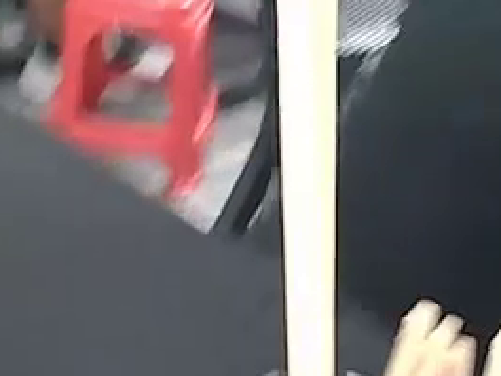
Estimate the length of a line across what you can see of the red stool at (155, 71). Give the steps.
Real size ≈ 28.0 cm
Edges: (62, 58), (210, 79)
Size in the image = √((210 − 62)² + (79 − 58)²) = 149 px
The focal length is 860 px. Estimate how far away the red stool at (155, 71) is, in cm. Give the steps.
Depth = focal length × real size ÷ size in the image = 860 × 28.0 ÷ 149 = 161.6 cm
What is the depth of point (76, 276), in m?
0.436
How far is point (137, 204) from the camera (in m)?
0.496
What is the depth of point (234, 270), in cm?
46.7
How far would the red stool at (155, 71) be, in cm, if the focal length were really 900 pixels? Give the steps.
Depth = focal length × real size ÷ size in the image = 900 × 28.0 ÷ 149 = 169.1 cm
